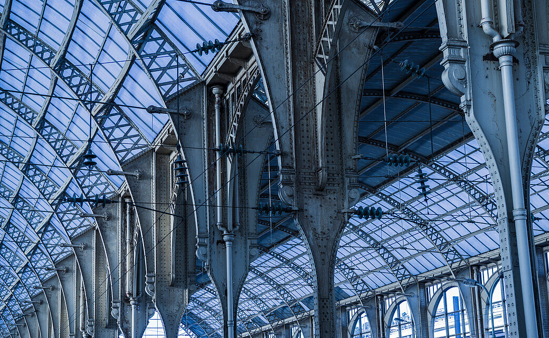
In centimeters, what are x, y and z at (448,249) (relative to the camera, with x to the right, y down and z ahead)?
(1290, 593, 5194)

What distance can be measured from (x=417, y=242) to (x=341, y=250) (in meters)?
9.35

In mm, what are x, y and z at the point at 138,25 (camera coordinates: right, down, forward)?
(-5271, -5568, 27164)

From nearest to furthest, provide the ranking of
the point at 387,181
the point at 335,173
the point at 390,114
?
1. the point at 335,173
2. the point at 390,114
3. the point at 387,181

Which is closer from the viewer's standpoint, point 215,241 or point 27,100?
point 215,241

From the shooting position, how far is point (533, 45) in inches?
433

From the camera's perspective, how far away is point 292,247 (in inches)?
2487

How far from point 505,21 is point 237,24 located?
46.2ft

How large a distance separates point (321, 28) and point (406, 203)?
34677 mm

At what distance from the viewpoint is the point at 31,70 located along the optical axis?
125 ft

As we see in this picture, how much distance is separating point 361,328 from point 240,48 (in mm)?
46806

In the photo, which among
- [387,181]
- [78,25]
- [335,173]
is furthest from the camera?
[387,181]

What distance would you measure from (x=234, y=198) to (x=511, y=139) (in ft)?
54.1

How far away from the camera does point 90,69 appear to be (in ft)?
111

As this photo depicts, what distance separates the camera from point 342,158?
56.5ft

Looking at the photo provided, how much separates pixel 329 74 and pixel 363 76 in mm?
1155

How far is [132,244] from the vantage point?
4091 cm

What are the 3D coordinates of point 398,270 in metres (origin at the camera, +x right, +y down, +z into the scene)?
(10.31, 8.48, 58.44)

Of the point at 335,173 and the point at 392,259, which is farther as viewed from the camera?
the point at 392,259

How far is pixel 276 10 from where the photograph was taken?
18362mm

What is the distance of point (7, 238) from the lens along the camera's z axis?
6874 centimetres

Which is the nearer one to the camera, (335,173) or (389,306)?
(335,173)

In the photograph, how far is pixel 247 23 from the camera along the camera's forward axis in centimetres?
1818
